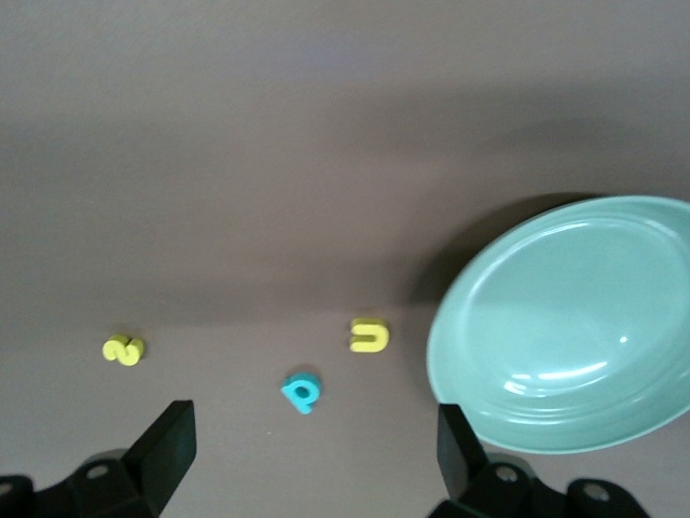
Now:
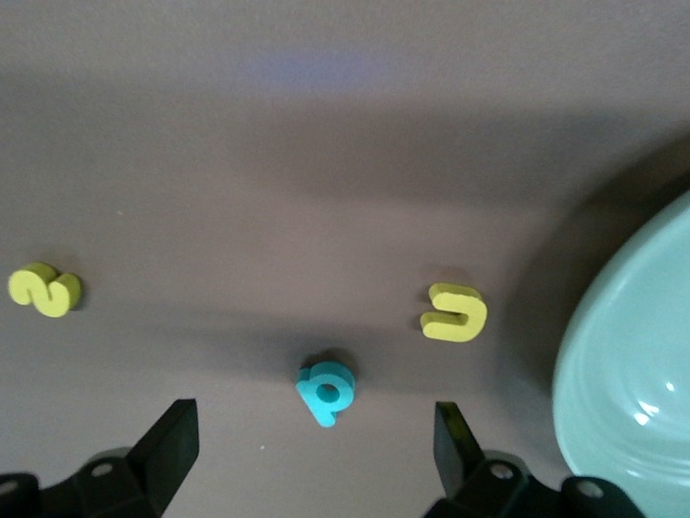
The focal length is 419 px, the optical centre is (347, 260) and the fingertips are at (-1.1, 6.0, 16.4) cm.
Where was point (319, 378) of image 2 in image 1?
[296, 383]
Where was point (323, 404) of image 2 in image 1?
[301, 399]
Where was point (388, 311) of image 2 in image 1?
[330, 337]
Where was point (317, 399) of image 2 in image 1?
[297, 397]
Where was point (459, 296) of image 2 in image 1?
[369, 325]
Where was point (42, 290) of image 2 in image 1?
[122, 350]
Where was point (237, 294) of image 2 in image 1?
[239, 338]
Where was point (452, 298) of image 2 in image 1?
[364, 327]
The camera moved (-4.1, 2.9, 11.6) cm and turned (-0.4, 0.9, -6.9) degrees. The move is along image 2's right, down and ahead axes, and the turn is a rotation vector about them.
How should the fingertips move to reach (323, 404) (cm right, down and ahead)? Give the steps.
In image 1: (301, 399)
Lens distortion: small
Corrected for the turn = (301, 399) rotated by (0.4, -0.9, 6.9) degrees = (278, 389)
Disparity in x = 278 - 323 = -45 px
Pixels from centre = 278 - 347 = -69 px
Depth = (focal length * move right - pixels from centre * move ahead) / disparity = (419 * (-4.1) - (-69) * 11.6) / (-45) = (-1717.9 - (-800.4)) / (-45) = -917.5 / (-45) = 20.4 cm
Right of the camera = (x - centre x) * depth / focal length = (323 - 347) * 20.4 / 419 = -1.2 cm
Down from the camera = (y - centre y) * depth / focal length = (404 - 260) * 20.4 / 419 = 7.0 cm
Offset = (right, down, depth) - fingertips = (-1.2, 7.0, 20.4) - (-1.1, 6.0, 16.4) = (-0.1, 1.0, 4.0) cm
If I closed now, would that point be between the fingertips? no
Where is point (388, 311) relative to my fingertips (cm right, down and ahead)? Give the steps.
In image 1: (330, 337)
Lens distortion: small
Corrected for the turn = (330, 337) rotated by (0.4, -0.9, 6.9) degrees = (314, 331)
Disparity in x = 314 - 388 = -74 px
Pixels from centre = 314 - 347 = -33 px
Depth = (focal length * move right - pixels from centre * move ahead) / disparity = (419 * (-4.1) - (-33) * 11.6) / (-74) = (-1717.9 - (-382.8)) / (-74) = -1335.1 / (-74) = 18.0 cm
Right of the camera = (x - centre x) * depth / focal length = (388 - 347) * 18.0 / 419 = 1.8 cm
Down from the camera = (y - centre y) * depth / focal length = (311 - 260) * 18.0 / 419 = 2.2 cm
Offset = (right, down, depth) - fingertips = (1.8, 2.2, 18.0) - (-1.1, 6.0, 16.4) = (2.9, -3.8, 1.6) cm
If I closed now, would that point be between the fingertips? no
